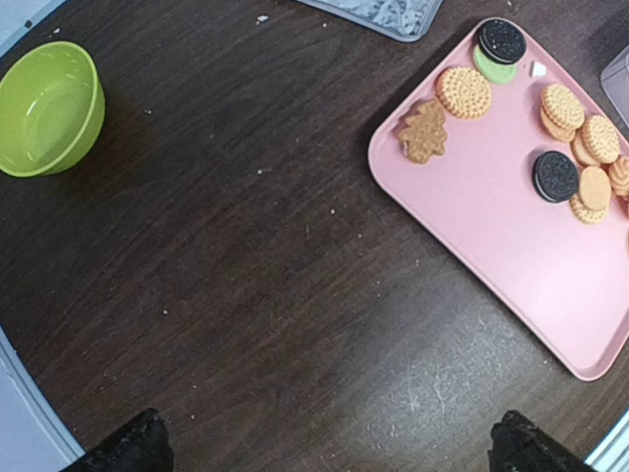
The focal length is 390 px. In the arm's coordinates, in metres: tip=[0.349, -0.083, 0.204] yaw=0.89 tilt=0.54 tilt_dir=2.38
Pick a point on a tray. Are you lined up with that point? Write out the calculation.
Tray: pixel (566, 275)
Spot straight below the gripper: (316, 336)
Offset right in the picture: about 0.222 m
Offset up in the picture: about 0.044 m
Picture right, in the arm's axes = (cos(yaw), sin(yaw)) = (cos(0.89), sin(0.89)) = (0.629, 0.777)
Picture up, in the arm's axes = (-sin(yaw), cos(yaw)) = (-0.777, 0.629)
Move = offset right * picture right + offset up * picture up = 0.222 * (0.629, 0.777) + 0.044 * (-0.777, 0.629) = (0.105, 0.200) m
New position = tip + move = (0.349, -0.083) + (0.105, 0.200) = (0.454, 0.117) m
Distance to move = sqrt(0.105^2 + 0.200^2) = 0.226 m
Lined up (within 0.02 m)? 0.226 >= 0.02, so no
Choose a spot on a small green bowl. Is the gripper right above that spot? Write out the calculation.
Small green bowl: pixel (46, 112)
Spot straight below the gripper: (316, 336)
Offset right in the picture: about -0.241 m
Offset up in the picture: about 0.178 m
Picture right, in the arm's axes = (cos(yaw), sin(yaw)) = (cos(0.89), sin(0.89)) = (0.629, 0.777)
Picture up, in the arm's axes = (-sin(yaw), cos(yaw)) = (-0.777, 0.629)
Move = offset right * picture right + offset up * picture up = -0.241 * (0.629, 0.777) + 0.178 * (-0.777, 0.629) = (-0.290, -0.075) m
New position = tip + move = (0.349, -0.083) + (-0.290, -0.075) = (0.059, -0.158) m
Distance to move = sqrt((-0.290)^2 + (-0.075)^2) = 0.300 m
Lined up (within 0.02 m)? 0.300 >= 0.02, so no
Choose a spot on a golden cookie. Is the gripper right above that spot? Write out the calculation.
Golden cookie: pixel (463, 89)
Spot straight below the gripper: (316, 336)
Offset right in the picture: about 0.119 m
Offset up in the picture: about 0.199 m
Picture right, in the arm's axes = (cos(yaw), sin(yaw)) = (cos(0.89), sin(0.89)) = (0.629, 0.777)
Picture up, in the arm's axes = (-sin(yaw), cos(yaw)) = (-0.777, 0.629)
Move = offset right * picture right + offset up * picture up = 0.119 * (0.629, 0.777) + 0.199 * (-0.777, 0.629) = (-0.080, 0.218) m
New position = tip + move = (0.349, -0.083) + (-0.080, 0.218) = (0.269, 0.135) m
Distance to move = sqrt((-0.080)^2 + 0.218^2) = 0.232 m
Lined up (within 0.02 m)? 0.232 >= 0.02, so no
